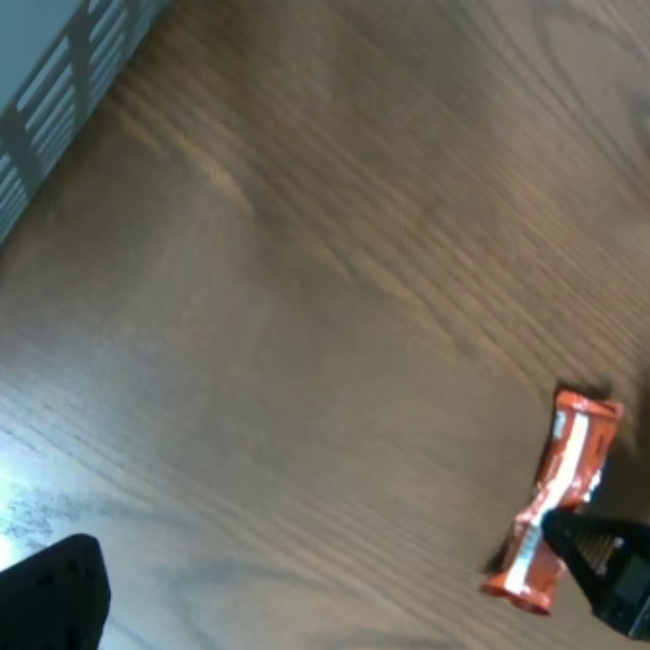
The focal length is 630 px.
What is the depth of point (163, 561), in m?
0.379
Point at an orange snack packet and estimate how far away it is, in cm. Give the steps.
Position in the image: (585, 418)
Edge pixels: (513, 603), (591, 401)
Apparent size = √((591 − 513)² + (603 − 401)²) = 217 px
Physical size ≈ 16.2 cm
Distance = focal length × physical size ÷ apparent size = 630 × 16.2 ÷ 217 = 47.0 cm
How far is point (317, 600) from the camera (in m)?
0.416
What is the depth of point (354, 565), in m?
0.426
